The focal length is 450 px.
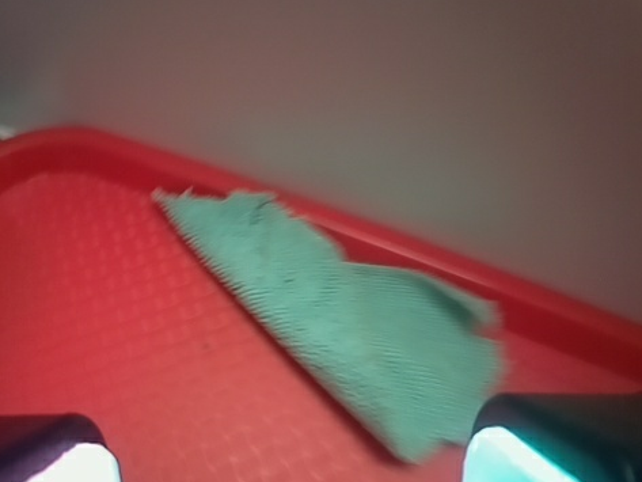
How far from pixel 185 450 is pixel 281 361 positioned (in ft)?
0.16

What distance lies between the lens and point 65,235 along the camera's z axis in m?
0.20

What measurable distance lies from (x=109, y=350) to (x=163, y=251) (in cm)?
5.1

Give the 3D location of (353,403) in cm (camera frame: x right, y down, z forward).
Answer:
(1.3, 6.0, 16.4)

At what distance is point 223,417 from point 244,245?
7.2cm

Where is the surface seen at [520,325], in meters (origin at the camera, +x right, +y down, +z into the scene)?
(0.087, 0.036, 0.199)

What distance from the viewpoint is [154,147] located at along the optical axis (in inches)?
8.59

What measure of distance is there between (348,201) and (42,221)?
144 mm

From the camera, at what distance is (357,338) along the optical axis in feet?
0.58

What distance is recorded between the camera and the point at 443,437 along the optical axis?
0.17 meters

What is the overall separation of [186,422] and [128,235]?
0.09 meters

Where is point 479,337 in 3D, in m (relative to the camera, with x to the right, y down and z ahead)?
(0.067, 0.040, 0.191)

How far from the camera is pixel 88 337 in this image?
171mm

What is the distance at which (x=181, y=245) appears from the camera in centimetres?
20.2

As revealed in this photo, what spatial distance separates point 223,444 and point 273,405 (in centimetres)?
2.4

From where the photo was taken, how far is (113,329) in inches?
6.87

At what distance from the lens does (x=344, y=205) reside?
212 mm

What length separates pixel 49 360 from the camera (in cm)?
16.3
